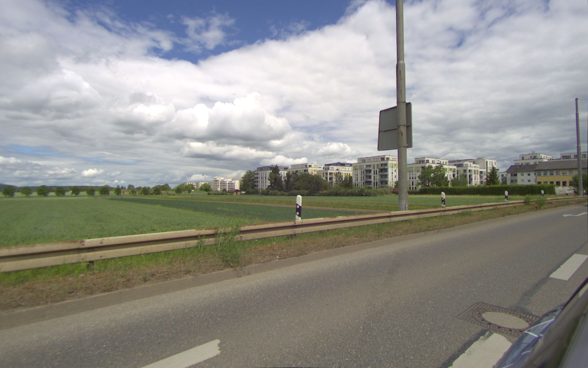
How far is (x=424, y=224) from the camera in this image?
30.9ft

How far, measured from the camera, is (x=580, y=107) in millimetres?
31493

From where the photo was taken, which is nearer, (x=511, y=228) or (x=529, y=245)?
(x=529, y=245)

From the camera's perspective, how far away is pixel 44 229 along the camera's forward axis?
17.0 m

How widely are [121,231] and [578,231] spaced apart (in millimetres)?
19595

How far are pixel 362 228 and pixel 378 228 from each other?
456 mm

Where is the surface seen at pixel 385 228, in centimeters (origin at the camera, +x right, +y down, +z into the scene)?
(257, 125, 822)

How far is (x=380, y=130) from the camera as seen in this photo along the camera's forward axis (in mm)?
11626

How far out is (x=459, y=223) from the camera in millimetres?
10540

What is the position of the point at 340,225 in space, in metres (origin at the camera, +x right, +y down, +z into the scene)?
(1.30, 1.12, 7.82)

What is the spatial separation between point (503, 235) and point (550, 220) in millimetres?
6292

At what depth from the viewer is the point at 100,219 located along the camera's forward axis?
24612 millimetres

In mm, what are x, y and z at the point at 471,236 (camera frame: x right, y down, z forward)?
(5375, 1589, 9030)

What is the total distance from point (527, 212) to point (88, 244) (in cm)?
2134

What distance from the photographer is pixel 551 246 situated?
25.1 ft

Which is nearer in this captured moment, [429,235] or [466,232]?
[429,235]

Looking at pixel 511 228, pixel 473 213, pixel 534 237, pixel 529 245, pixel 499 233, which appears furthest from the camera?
pixel 473 213

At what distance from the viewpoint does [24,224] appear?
19.8m

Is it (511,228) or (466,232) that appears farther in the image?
(511,228)

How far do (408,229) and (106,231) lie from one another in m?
15.1

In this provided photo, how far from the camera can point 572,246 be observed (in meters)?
7.68

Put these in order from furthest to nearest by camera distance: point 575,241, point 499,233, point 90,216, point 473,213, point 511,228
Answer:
point 90,216, point 473,213, point 511,228, point 499,233, point 575,241

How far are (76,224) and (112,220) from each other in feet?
8.28
